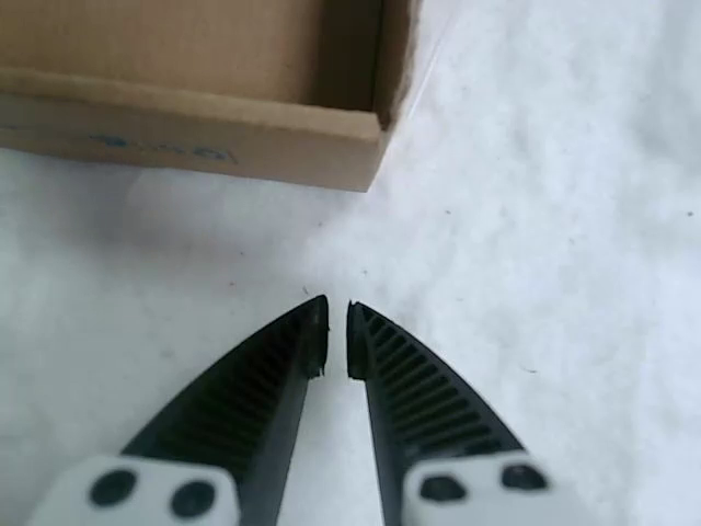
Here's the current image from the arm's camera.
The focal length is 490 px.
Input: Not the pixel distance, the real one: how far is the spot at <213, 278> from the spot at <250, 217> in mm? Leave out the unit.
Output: 24
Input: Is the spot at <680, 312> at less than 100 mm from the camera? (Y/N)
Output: N
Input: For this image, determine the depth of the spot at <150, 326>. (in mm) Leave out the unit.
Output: 161
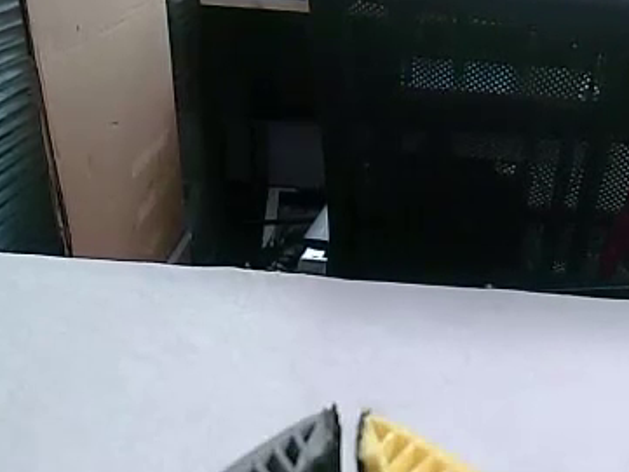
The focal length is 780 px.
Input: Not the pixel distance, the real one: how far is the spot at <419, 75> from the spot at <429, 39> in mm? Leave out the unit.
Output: 35
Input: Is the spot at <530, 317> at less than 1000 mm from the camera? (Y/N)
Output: Y
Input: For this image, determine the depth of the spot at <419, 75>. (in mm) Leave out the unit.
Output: 711
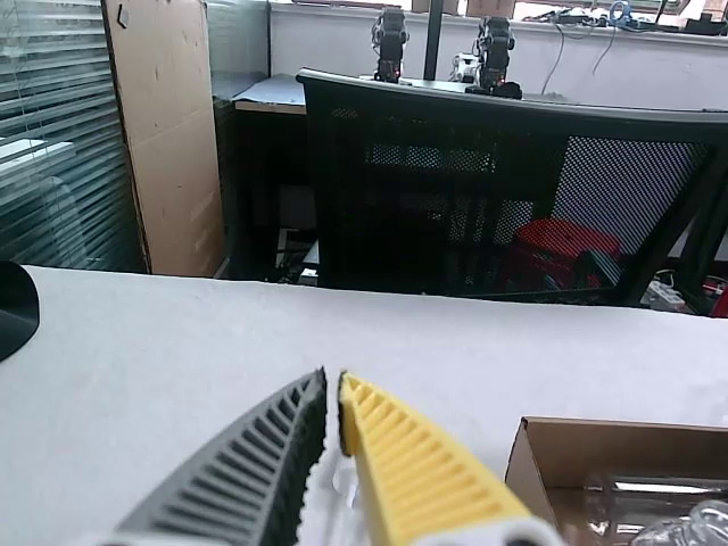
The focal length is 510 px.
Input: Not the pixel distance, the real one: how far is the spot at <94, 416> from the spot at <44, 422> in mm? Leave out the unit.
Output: 35
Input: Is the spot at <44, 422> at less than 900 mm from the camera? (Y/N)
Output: Y
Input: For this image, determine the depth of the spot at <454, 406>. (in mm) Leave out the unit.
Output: 422
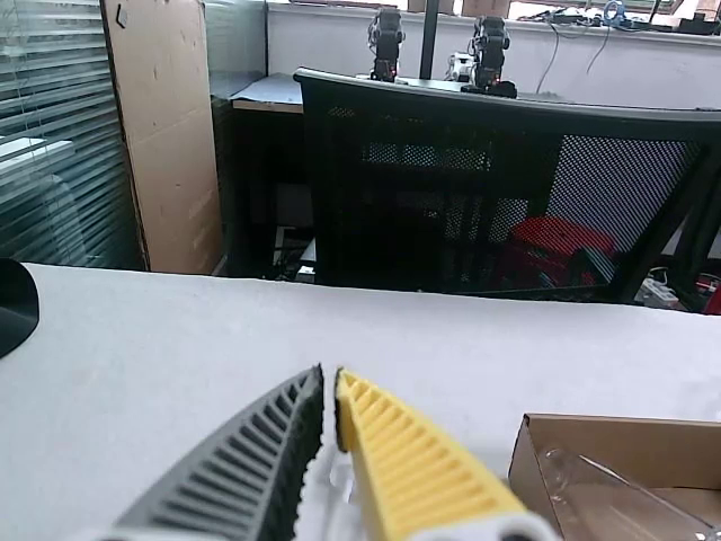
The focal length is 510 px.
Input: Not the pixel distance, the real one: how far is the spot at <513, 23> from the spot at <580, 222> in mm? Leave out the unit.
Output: 1561
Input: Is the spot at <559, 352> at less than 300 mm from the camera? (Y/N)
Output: N
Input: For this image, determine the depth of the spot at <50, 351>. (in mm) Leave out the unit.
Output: 460
